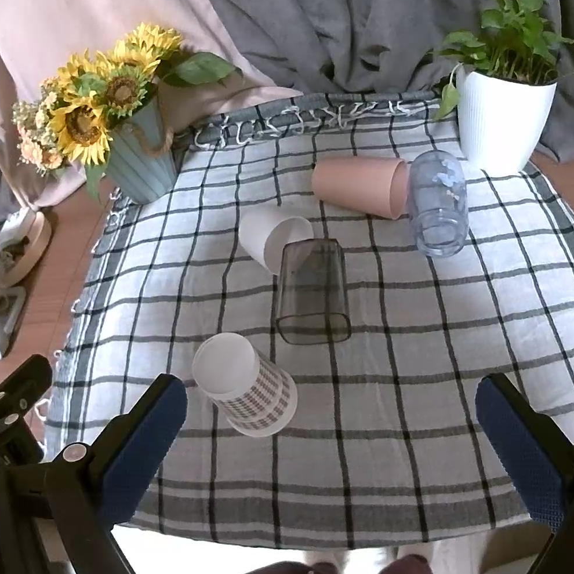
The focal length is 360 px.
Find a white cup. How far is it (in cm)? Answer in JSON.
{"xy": [268, 228], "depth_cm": 36.0}
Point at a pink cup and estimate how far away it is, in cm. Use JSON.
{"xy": [362, 183], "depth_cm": 40.0}
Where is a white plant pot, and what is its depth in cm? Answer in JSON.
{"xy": [500, 115], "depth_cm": 38.1}
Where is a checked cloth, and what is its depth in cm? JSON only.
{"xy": [384, 455], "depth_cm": 27.6}
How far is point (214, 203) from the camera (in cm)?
50.3
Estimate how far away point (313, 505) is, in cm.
25.6
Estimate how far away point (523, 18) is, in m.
0.286
